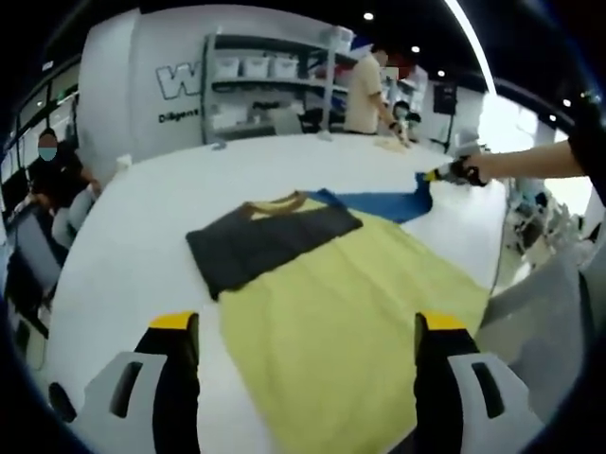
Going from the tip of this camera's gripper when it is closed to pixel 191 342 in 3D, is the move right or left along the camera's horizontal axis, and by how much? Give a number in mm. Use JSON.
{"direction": "left", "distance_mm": 53}

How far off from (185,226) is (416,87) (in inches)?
204.31

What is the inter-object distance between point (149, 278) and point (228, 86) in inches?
107.00

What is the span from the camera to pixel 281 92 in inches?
97.22

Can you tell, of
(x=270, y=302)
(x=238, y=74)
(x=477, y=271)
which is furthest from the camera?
(x=238, y=74)

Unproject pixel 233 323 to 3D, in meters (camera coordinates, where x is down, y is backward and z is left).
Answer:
(0.106, -0.192, 0.081)

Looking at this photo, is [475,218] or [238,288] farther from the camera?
[475,218]

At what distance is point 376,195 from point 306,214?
0.710ft

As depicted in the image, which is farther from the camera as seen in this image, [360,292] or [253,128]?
[253,128]

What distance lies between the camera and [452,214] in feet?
1.523

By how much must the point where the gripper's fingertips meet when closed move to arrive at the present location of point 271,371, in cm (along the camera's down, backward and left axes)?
(8.8, -3.1, 3.2)

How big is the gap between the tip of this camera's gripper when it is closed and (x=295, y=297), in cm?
11.3

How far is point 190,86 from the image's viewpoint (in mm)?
1725

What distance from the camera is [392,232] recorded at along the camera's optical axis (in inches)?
14.02

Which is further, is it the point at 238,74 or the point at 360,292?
the point at 238,74

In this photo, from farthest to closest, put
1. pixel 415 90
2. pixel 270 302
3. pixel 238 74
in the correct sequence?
pixel 415 90 → pixel 238 74 → pixel 270 302

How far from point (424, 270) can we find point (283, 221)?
10.09 inches

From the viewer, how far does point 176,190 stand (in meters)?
0.452

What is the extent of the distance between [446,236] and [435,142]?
2.000m

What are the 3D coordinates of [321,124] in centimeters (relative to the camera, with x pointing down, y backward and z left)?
(-137.2, -244.4, -18.7)

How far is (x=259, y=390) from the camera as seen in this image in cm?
13.8

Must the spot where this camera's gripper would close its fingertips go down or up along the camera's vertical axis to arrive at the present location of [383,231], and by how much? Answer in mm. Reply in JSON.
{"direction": "up", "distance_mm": 43}

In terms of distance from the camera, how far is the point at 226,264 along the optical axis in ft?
0.849

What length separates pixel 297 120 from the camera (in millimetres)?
2049

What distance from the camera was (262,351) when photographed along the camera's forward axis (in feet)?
0.563

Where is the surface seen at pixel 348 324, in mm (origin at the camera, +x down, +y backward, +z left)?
(110, -205, -47)

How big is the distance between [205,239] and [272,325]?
0.596 feet
